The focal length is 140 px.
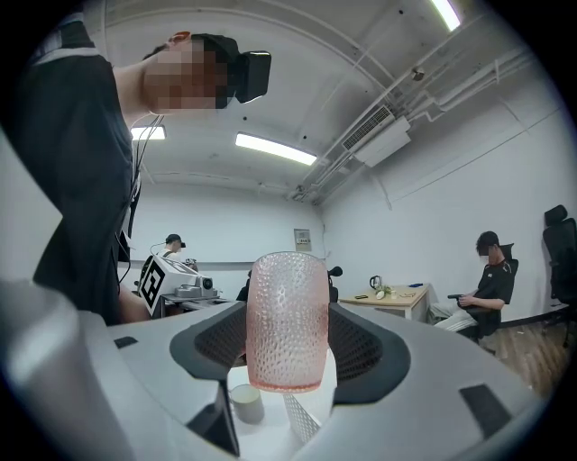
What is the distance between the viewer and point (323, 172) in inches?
106.93

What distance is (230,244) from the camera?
8.373 feet

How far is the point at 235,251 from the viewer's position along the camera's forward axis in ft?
8.42

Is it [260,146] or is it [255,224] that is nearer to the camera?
[260,146]

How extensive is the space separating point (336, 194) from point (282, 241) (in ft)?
5.85

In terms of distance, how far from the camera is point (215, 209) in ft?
8.47

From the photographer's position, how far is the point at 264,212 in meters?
3.04

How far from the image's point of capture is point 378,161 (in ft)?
6.47

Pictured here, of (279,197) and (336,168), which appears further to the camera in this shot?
(279,197)

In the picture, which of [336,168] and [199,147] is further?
[336,168]

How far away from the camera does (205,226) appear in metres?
2.42

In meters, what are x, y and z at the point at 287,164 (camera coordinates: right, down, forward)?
(0.043, -1.498, 2.667)

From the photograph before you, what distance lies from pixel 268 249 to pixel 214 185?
183.5 cm

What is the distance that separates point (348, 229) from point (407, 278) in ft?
5.03

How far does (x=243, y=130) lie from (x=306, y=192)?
1.88 metres

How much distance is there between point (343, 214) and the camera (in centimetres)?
299.5

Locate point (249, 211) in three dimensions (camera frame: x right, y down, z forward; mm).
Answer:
(-778, -533, 2888)
